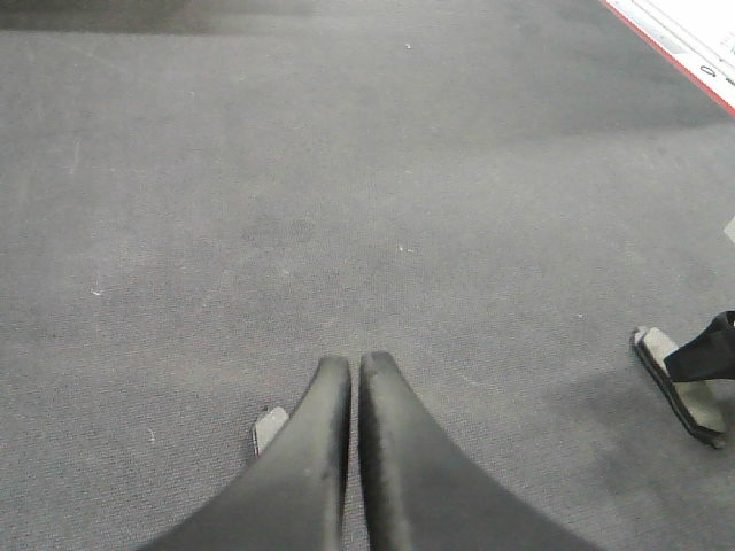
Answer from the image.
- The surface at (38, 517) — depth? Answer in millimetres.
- 350 millimetres.
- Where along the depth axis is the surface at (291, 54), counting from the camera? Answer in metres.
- 0.776 metres.
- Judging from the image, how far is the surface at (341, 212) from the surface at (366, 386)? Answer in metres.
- 0.478 metres.
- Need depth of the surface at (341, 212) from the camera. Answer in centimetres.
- 57.7 centimetres.
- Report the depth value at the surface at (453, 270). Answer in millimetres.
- 545 millimetres.
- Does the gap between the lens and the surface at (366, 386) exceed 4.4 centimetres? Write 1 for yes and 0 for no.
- 1
